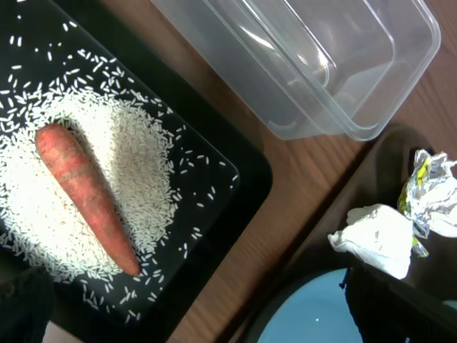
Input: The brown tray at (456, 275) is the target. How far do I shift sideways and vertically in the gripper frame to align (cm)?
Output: Shift 32.0 cm right and 20.9 cm down.
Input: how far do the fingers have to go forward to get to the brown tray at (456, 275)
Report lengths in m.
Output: 0.213 m or so.
